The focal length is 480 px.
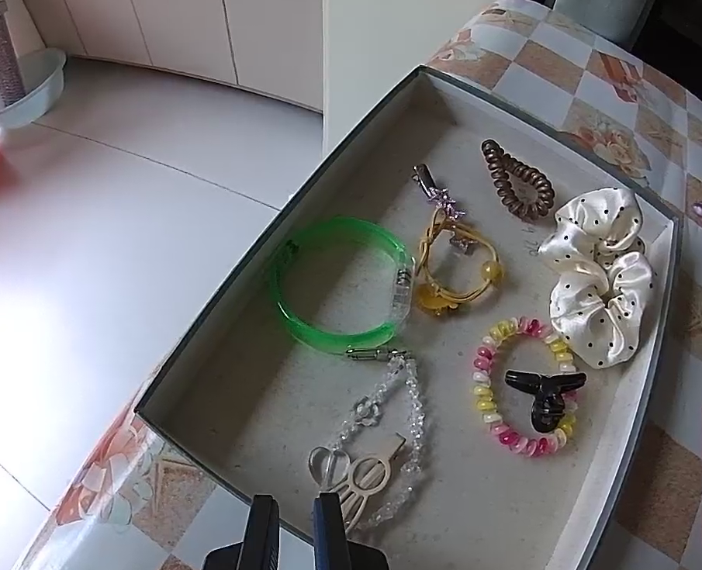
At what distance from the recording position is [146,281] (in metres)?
0.91

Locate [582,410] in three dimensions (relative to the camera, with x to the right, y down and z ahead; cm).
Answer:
(13.0, 6.3, 23.7)

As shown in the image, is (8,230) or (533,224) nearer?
(533,224)

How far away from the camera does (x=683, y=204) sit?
34.0 cm

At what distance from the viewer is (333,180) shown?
276 mm

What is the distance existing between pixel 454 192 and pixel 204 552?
252 millimetres

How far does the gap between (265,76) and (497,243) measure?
3.041 ft

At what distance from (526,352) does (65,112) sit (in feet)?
4.70

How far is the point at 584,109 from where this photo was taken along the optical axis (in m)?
0.38

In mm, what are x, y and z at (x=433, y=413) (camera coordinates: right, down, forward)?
(41, 62, 228)

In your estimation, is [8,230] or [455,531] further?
[8,230]

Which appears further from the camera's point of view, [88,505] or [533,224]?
[533,224]

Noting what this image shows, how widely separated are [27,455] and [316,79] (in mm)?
968

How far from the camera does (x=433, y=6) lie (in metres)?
0.59

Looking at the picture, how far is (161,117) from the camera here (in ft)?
3.74

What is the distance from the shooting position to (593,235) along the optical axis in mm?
255

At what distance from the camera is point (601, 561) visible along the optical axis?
0.20m
